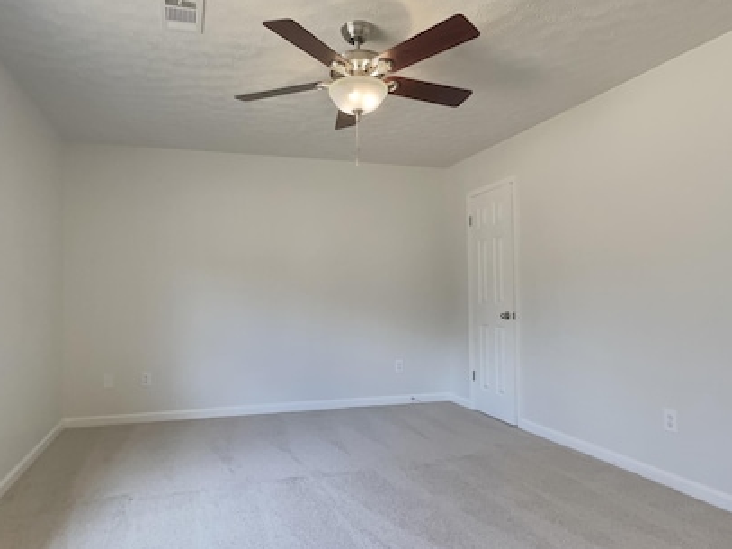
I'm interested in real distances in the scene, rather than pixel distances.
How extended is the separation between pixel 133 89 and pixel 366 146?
77.7 inches

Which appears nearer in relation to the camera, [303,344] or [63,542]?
[63,542]

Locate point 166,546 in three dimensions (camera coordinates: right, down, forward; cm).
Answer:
(-88, 119, 195)

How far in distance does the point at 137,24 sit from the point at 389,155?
2.64m

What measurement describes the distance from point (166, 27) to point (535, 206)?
2861mm

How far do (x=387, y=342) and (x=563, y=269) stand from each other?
5.87 ft

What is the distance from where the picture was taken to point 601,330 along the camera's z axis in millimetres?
3277

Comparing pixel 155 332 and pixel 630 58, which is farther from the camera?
pixel 155 332

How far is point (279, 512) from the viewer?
91.4 inches

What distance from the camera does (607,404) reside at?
3.23 meters

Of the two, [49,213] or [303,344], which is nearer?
[49,213]

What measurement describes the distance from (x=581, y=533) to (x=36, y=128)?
399 centimetres

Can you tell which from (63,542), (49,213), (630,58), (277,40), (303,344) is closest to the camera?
(63,542)

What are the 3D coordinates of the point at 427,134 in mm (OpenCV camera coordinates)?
(465, -1127, 3852)

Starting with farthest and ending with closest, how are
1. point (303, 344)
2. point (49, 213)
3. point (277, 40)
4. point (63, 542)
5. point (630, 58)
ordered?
point (303, 344), point (49, 213), point (630, 58), point (277, 40), point (63, 542)

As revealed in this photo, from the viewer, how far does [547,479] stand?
113 inches

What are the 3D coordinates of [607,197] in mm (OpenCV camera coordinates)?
(1543, -500, 3233)

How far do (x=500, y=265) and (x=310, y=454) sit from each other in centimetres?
226

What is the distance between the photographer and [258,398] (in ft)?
13.7

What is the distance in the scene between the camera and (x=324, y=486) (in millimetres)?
2646

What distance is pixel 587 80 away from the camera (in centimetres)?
302

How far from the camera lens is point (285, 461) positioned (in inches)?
118

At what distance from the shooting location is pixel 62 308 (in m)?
3.61
